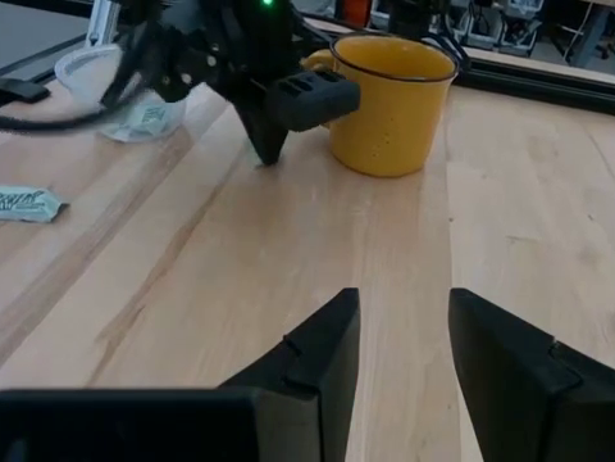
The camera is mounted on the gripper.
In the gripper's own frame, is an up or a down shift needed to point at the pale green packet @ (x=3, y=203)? down
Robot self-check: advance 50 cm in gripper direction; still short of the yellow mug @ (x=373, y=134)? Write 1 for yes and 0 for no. 0
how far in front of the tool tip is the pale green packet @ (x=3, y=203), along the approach about 17.6 cm
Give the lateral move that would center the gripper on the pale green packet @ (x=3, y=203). left: 25.6 cm
